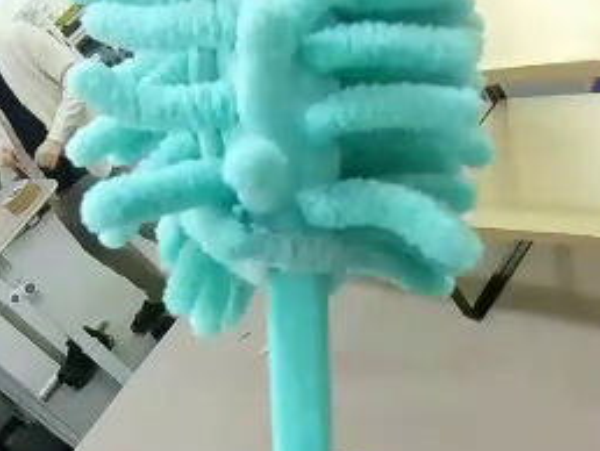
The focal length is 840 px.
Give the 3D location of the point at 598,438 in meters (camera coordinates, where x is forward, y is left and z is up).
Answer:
(0.727, -0.278, -0.193)

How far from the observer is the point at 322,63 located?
0.12 m

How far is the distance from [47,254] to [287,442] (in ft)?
14.11

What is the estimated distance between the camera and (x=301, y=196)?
12.6 cm

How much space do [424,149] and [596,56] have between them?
0.46 m

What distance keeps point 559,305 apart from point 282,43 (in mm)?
819

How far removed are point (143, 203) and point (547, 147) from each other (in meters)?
0.74

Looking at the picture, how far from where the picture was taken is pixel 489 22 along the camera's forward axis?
2.218ft

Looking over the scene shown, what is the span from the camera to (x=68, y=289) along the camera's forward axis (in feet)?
13.29

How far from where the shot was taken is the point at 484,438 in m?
0.81

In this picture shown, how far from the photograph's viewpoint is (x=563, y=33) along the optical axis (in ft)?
1.93

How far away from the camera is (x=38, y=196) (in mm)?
2456

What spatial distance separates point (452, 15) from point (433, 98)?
1.5 cm

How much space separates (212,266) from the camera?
141 millimetres

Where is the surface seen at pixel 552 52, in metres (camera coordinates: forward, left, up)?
(0.579, -0.181, 0.126)

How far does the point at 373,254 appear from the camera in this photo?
5.15 inches

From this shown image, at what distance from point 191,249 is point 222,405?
1.03m

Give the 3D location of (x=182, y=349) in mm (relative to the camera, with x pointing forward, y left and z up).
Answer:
(1309, 186, -195)
